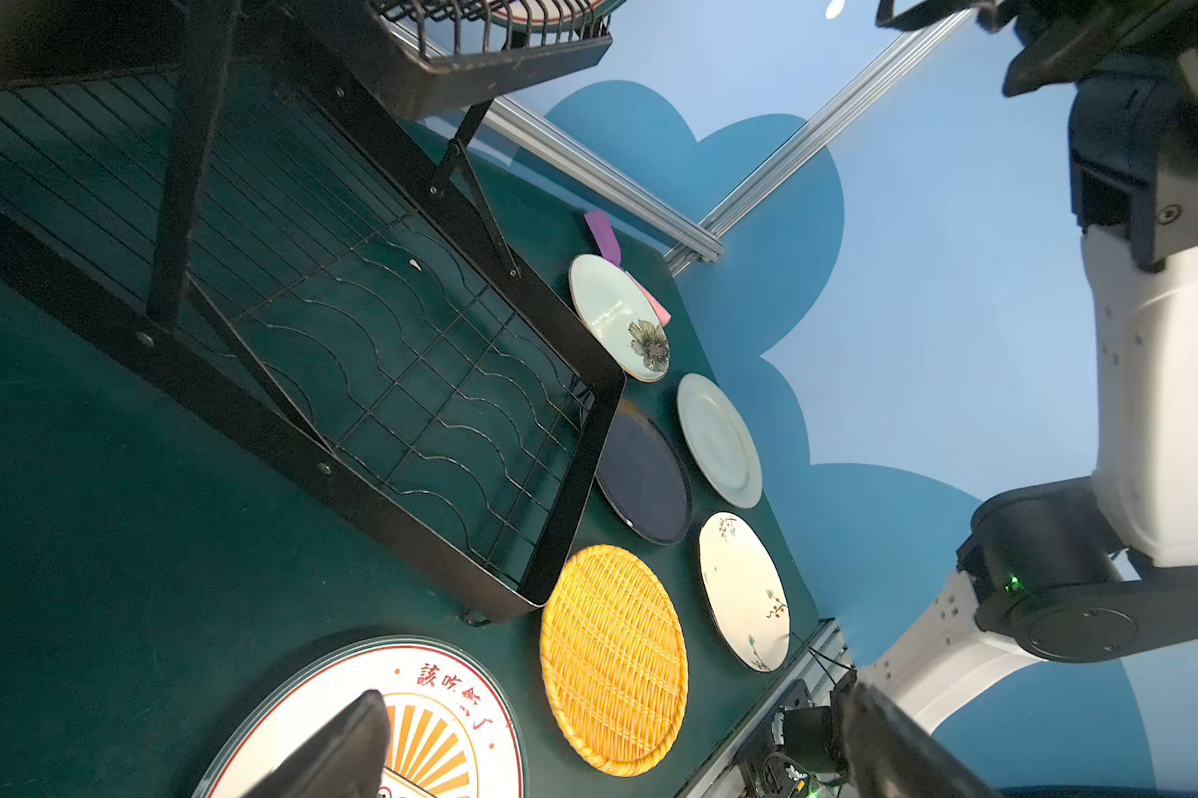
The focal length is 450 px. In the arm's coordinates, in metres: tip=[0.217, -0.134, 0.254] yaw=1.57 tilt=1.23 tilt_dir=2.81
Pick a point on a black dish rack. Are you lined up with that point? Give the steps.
Black dish rack: pixel (278, 281)
Going straight down, the gripper lands at: (289, 774)
Gap right in the image ~ -0.111 m
Gap up in the image ~ 0.269 m
Image right, in the arm's axes = (cos(yaw), sin(yaw)) = (cos(1.57), sin(1.57)) = (0.001, 1.000)
Image up, in the arm's axes = (-sin(yaw), cos(yaw)) = (-1.000, 0.001)
Move = gap right * image right + gap up * image up = -0.111 * (0.001, 1.000) + 0.269 * (-1.000, 0.001) = (-0.269, -0.111) m
New position = tip + move = (0.217, -0.134) + (-0.269, -0.111) = (-0.052, -0.245) m
Distance to move = sqrt((-0.269)**2 + (-0.111)**2) = 0.291 m
Lined up (within 0.02 m)? 0.291 >= 0.02, so no
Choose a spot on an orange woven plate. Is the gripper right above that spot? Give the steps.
Orange woven plate: pixel (615, 666)
Going straight down, the gripper lands at: (289, 774)
Gap right in the image ~ 0.230 m
Gap up in the image ~ 0.081 m
Image right, in the arm's axes = (cos(yaw), sin(yaw)) = (cos(1.57), sin(1.57)) = (0.001, 1.000)
Image up, in the arm's axes = (-sin(yaw), cos(yaw)) = (-1.000, 0.001)
Move = gap right * image right + gap up * image up = 0.230 * (0.001, 1.000) + 0.081 * (-1.000, 0.001) = (-0.081, 0.230) m
New position = tip + move = (0.217, -0.134) + (-0.081, 0.230) = (0.136, 0.096) m
Distance to move = sqrt((-0.081)**2 + 0.230**2) = 0.244 m
Lined up (within 0.02 m)? 0.244 >= 0.02, so no
